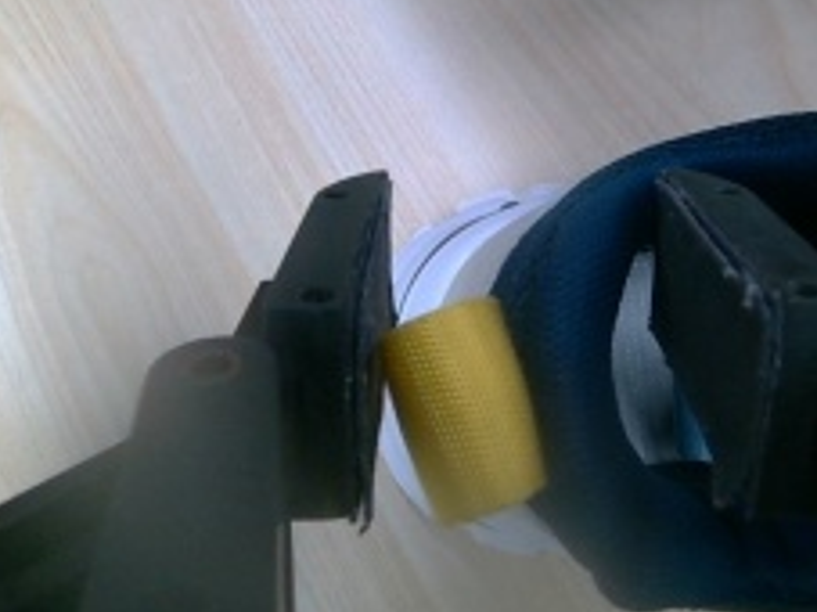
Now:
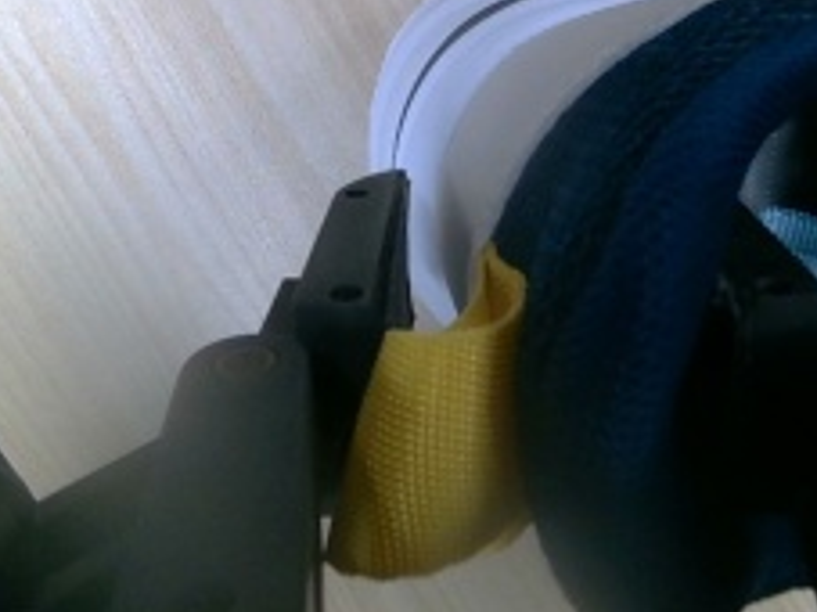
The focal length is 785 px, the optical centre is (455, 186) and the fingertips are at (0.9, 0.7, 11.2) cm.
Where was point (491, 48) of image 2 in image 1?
[468, 244]
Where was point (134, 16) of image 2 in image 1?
[175, 270]
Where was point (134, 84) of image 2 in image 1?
[167, 324]
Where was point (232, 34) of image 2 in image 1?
[254, 279]
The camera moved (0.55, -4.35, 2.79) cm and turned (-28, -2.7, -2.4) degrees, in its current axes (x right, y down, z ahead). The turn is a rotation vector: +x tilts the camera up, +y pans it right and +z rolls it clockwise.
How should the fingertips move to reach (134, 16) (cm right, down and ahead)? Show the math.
In image 1: (175, 270)
Lens distortion: small
Without the rotation = (175, 270) rotated by (28, 2.7, 2.4) degrees = (203, -140)
Shift in y = -140 − 16 = -156 px
Pixels from centre = -140 − 186 = -326 px
Depth = (focal length × move down − pixels from centre × move ahead) ÷ shift = (785 × (-4.35) − (-326) × 2.79) ÷ (-156) = (-3414.75 − (-909.54)) ÷ (-156) = -2505.21 ÷ (-156) = 16.1 cm
Right of the camera = (x − centre x) × depth ÷ focal length = (134 − 455) × 16.1 ÷ 785 = -6.6 cm
Down from the camera = (y − centre y) × depth ÷ focal length = (16 − 186) × 16.1 ÷ 785 = -3.5 cm
Offset = (right, down, depth) − fingertips = (-6.6, -3.5, 16.1) − (0.9, 0.7, 11.2) = (-7.5, -4.2, 4.9) cm
Is that point where the fingertips would close? no
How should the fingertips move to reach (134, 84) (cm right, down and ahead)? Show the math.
In image 1: (167, 324)
Lens distortion: small
Without the rotation = (167, 324) rotated by (28, 2.7, 2.4) degrees = (201, -81)
Shift in y = -81 − 84 = -165 px
Pixels from centre = -81 − 186 = -267 px
Depth = (focal length × move down − pixels from centre × move ahead) ÷ shift = (785 × (-4.35) − (-267) × 2.79) ÷ (-165) = (-3414.75 − (-744.93)) ÷ (-165) = -2669.82 ÷ (-165) = 16.2 cm
Right of the camera = (x − centre x) × depth ÷ focal length = (134 − 455) × 16.2 ÷ 785 = -6.6 cm
Down from the camera = (y − centre y) × depth ÷ focal length = (84 − 186) × 16.2 ÷ 785 = -2.1 cm
Offset = (right, down, depth) − fingertips = (-6.6, -2.1, 16.2) − (0.9, 0.7, 11.2) = (-7.5, -2.8, 5.0) cm
Is that point where the fingertips would close? no
